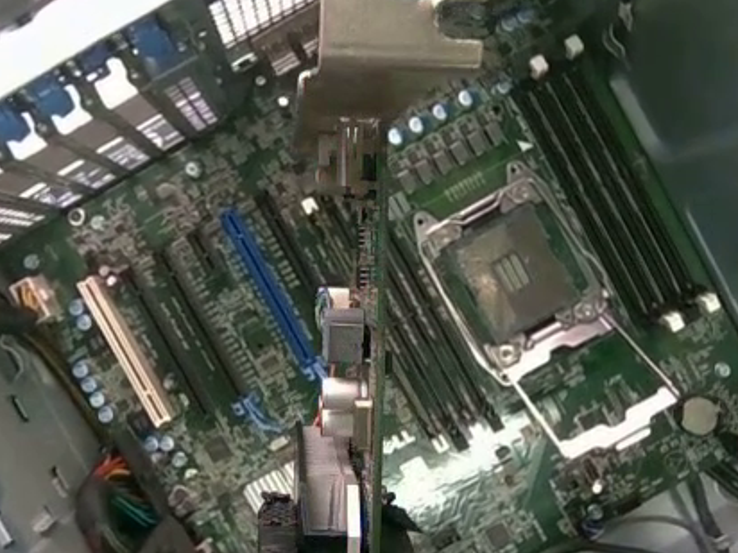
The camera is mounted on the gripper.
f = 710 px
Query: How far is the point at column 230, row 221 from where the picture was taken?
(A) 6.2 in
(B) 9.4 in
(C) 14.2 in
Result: C
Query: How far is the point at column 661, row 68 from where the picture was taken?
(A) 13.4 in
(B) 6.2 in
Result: A
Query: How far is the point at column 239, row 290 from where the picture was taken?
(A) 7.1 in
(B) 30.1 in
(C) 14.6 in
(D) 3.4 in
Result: C
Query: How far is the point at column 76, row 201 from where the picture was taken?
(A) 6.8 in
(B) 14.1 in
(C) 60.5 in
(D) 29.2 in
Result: B
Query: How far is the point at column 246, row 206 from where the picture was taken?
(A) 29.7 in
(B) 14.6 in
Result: B
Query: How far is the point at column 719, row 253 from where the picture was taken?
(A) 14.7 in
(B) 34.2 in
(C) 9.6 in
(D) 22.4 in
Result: A
